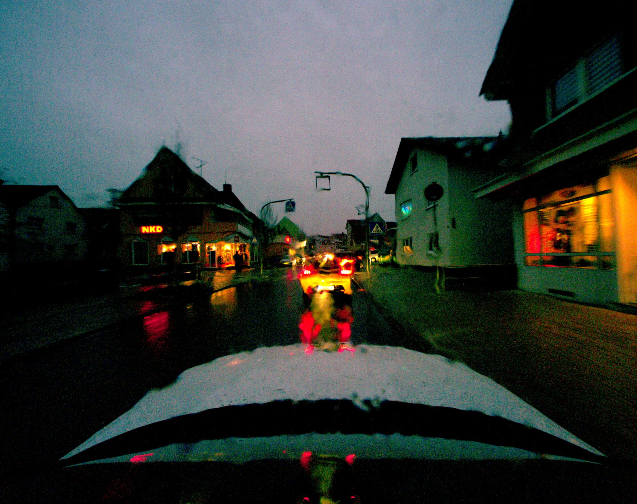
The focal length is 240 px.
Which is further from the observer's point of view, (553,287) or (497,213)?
(497,213)

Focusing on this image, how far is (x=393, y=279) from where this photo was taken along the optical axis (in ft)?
40.7

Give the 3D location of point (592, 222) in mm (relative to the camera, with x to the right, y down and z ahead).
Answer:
(6303, -658, 5418)

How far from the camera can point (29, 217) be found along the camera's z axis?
2548 cm

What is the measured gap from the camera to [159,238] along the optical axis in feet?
83.8

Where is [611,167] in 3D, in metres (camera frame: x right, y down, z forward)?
(6.03, -1.70, 4.84)

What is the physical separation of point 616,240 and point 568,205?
5.13 feet

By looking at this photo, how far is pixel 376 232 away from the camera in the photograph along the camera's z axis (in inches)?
524

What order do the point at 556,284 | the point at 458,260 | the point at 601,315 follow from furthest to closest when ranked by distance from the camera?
1. the point at 458,260
2. the point at 556,284
3. the point at 601,315

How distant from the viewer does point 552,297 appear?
6.34m

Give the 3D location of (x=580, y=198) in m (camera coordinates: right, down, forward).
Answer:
(6.32, -1.27, 5.69)

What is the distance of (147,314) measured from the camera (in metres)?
7.02

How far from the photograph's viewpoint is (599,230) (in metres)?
5.37

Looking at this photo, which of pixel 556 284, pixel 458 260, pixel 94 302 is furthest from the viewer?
pixel 458 260

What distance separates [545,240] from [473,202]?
5580 millimetres

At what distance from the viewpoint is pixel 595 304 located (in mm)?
5308

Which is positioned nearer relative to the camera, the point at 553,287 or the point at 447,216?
the point at 553,287

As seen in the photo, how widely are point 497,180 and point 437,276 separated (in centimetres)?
638

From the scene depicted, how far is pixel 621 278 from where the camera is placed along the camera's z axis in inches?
188

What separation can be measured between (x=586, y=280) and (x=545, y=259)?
130cm

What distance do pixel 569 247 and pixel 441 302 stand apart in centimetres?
343

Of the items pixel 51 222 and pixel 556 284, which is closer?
pixel 556 284

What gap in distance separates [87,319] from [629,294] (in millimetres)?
12405
